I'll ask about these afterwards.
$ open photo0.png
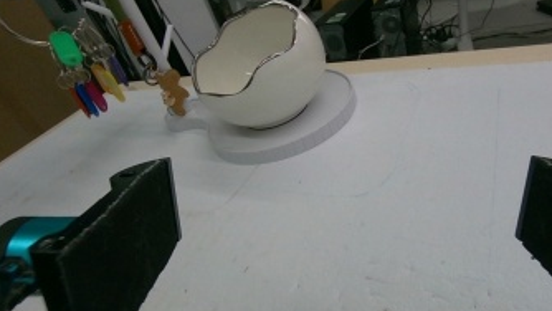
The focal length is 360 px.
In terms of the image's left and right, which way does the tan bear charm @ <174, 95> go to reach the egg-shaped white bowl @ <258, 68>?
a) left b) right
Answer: b)
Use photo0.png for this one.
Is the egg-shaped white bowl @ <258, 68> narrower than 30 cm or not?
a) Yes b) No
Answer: a)
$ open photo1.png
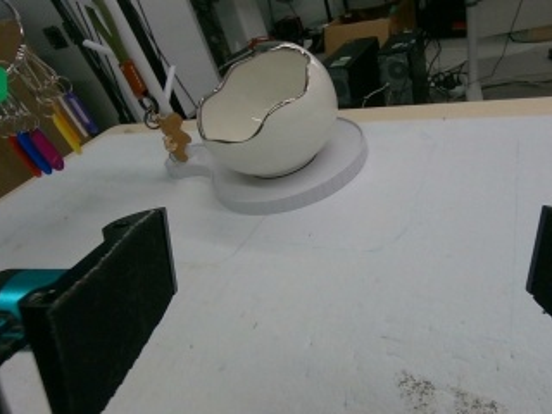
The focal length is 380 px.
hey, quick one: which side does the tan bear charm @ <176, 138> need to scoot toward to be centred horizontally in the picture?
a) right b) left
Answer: a)
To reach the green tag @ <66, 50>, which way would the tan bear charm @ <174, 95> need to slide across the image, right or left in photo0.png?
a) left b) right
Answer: a)
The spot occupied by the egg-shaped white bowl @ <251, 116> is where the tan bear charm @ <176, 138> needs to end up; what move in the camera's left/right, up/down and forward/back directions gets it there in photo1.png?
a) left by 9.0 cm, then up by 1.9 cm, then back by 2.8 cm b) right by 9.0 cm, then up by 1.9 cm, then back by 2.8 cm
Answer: b)
